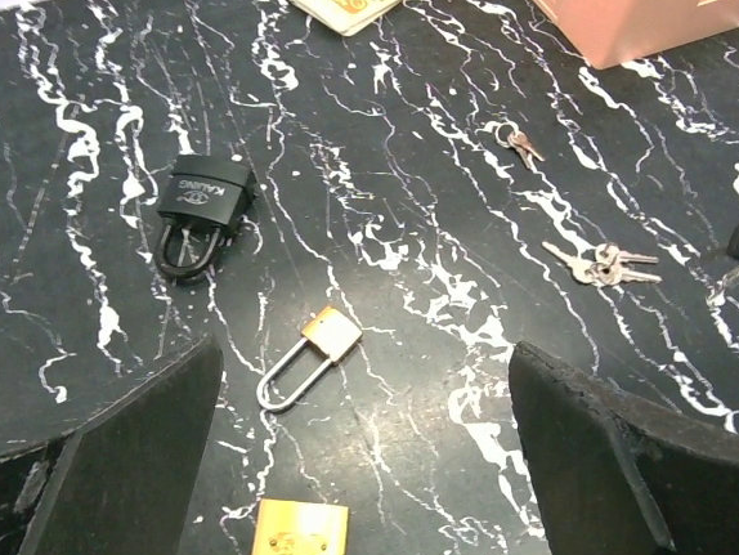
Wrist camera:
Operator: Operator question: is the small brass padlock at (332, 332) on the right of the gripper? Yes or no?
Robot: No
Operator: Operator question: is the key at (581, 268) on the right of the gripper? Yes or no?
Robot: Yes
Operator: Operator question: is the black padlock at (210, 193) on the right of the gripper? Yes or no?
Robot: No
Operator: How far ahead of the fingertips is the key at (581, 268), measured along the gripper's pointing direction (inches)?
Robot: 6.1 in
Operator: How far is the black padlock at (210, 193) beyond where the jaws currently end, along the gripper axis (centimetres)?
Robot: 18.6 cm
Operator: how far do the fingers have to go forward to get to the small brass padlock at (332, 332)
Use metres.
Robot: 0.099 m
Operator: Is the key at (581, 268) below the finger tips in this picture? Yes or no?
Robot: No
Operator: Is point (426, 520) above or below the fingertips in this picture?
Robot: Below
